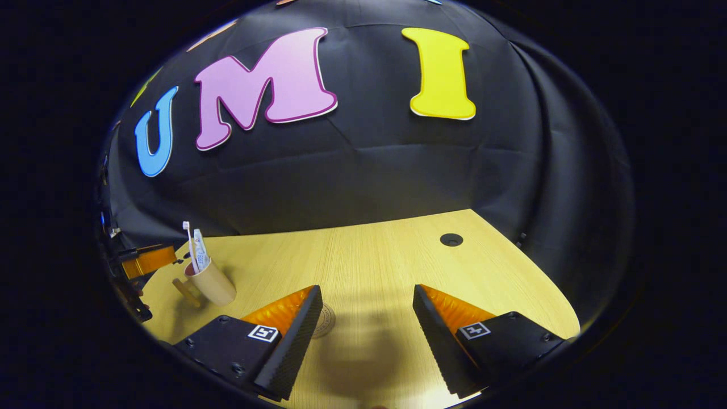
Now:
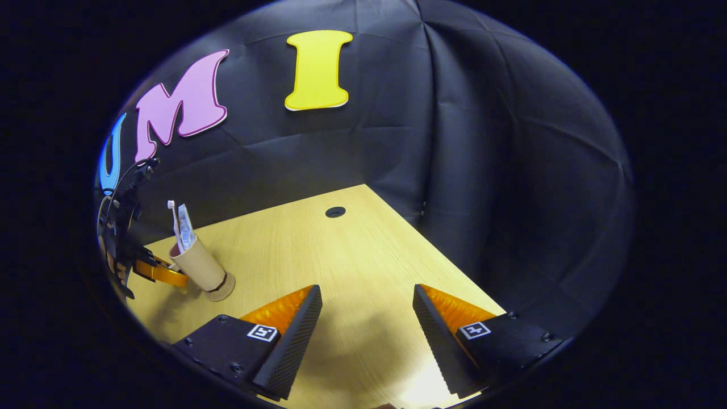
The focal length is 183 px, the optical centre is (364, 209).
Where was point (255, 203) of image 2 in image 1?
[351, 216]
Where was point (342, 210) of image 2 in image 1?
[459, 238]
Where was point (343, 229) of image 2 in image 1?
[466, 261]
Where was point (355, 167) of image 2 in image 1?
[467, 189]
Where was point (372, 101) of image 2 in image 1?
[494, 120]
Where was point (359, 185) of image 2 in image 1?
[466, 210]
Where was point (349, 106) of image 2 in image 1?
[474, 121]
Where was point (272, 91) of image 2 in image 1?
[389, 89]
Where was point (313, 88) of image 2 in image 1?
[440, 93]
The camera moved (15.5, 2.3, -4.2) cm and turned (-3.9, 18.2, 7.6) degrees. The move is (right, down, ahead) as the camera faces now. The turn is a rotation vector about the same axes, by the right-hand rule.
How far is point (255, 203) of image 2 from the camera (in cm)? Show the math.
Match in image 1: (351, 216)
Lens distortion: too large to triangulate
Depth ~ 49.9 cm
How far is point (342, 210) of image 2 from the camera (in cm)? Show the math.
Match in image 1: (459, 238)
Lens distortion: too large to triangulate
Depth ~ 47.0 cm
